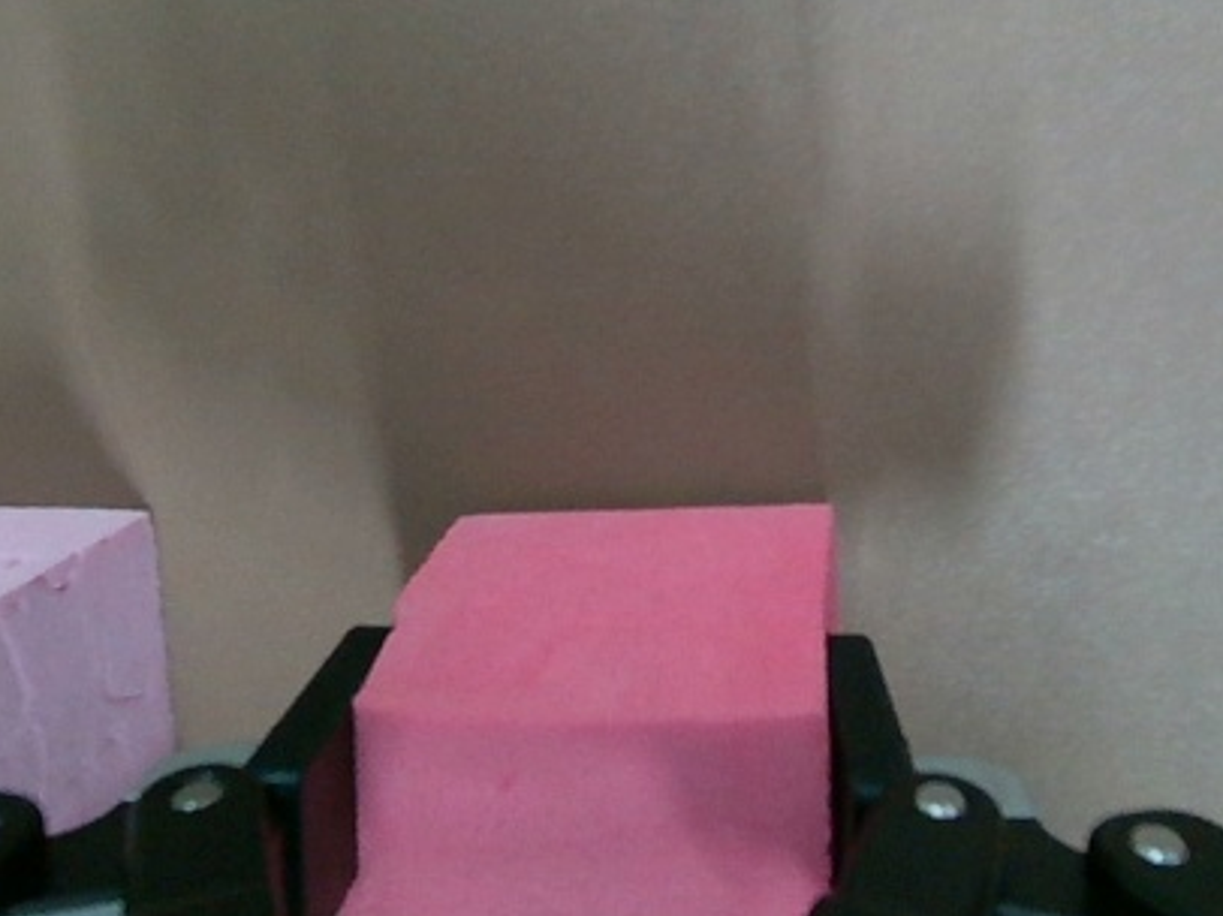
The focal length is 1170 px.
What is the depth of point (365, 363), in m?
0.189
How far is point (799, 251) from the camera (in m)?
0.176
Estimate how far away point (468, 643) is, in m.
0.139
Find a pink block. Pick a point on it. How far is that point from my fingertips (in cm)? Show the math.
Where the fingertips would meet: at (607, 728), depth: about 16.4 cm
Pink block: at (594, 769), depth: about 12.3 cm
Forward = object depth - fingertip depth = 12.3 - 16.4 = -4.1 cm
Right of the fingertips: about 0.1 cm
Down from the fingertips: about -1.1 cm
Straight-line distance = sqrt(forward^2 + right^2 + down^2) = sqrt((-4.1)^2 + 0.1^2 + (-1.1)^2) = 4.2 cm
